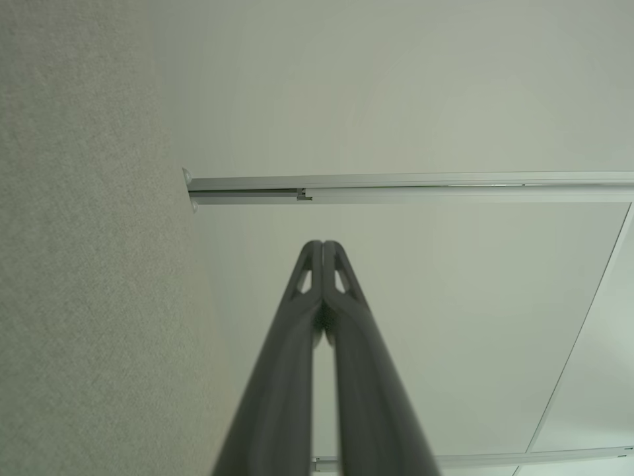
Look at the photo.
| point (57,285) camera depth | 194 mm |
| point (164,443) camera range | 311 mm |
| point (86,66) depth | 223 mm |
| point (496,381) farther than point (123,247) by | 772 mm |
